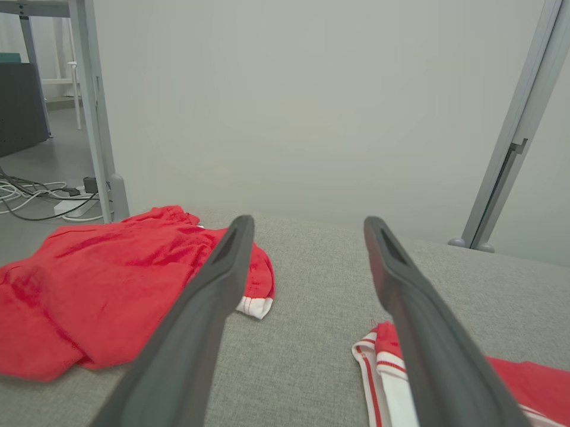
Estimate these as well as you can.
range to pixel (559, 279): 34.7 cm
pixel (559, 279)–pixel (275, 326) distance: 38.8 cm
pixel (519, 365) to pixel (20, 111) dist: 225.7 cm
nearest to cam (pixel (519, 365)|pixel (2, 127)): pixel (519, 365)
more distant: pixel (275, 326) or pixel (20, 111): pixel (20, 111)
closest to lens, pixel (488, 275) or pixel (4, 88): pixel (488, 275)
